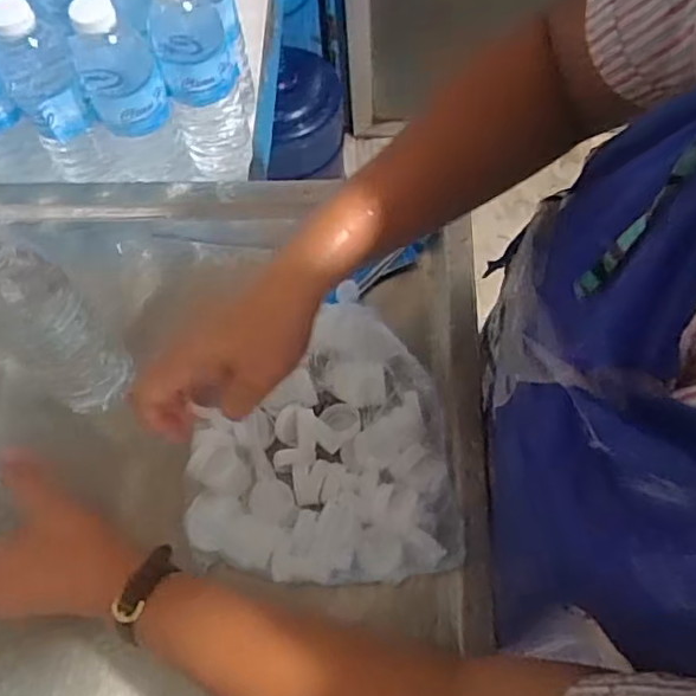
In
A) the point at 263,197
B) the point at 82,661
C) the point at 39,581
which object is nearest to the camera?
the point at 39,581

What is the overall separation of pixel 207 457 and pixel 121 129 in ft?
0.920

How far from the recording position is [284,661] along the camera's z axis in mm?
359

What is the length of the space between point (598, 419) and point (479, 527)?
9.80 inches

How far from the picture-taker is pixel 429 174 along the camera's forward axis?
408mm

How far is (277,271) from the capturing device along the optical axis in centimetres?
39.3

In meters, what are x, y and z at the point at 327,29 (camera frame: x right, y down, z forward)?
(-0.043, -0.657, 1.440)

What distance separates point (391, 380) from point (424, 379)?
0.090 ft

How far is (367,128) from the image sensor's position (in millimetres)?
1685

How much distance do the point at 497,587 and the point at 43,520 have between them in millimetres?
305

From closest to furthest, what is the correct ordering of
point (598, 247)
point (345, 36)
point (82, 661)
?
point (598, 247) < point (82, 661) < point (345, 36)

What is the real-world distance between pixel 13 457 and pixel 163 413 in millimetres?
117

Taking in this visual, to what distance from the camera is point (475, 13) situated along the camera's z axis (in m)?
2.015

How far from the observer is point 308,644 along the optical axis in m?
0.366

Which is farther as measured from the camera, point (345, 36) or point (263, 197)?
point (345, 36)

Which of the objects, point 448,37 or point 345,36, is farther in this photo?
point 448,37

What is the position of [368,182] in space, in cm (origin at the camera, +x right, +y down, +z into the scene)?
(1.2, -9.5, 40.2)

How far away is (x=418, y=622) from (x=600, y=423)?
277 millimetres

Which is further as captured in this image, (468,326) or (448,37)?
(448,37)

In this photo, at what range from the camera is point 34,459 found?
455mm

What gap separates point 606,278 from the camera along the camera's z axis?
0.306m

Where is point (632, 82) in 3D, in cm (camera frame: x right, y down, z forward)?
(14.6, -13.6, 35.9)

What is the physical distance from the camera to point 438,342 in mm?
566
